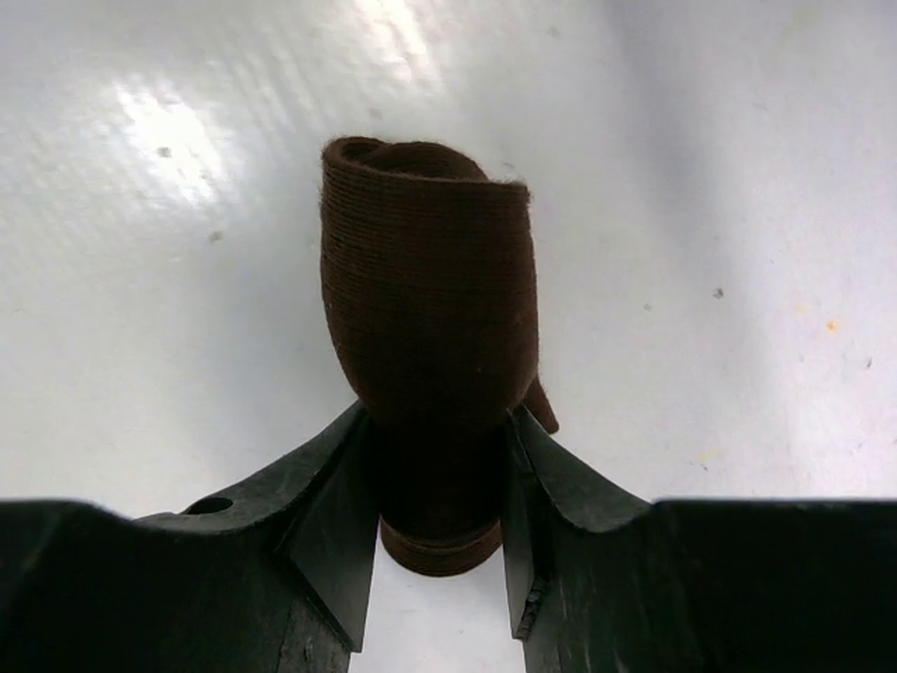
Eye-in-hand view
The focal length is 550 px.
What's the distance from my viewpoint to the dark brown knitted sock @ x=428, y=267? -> 4.0 inches
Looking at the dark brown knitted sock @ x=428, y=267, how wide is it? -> 1.7 inches
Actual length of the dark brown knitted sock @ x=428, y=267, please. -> 4.1 inches
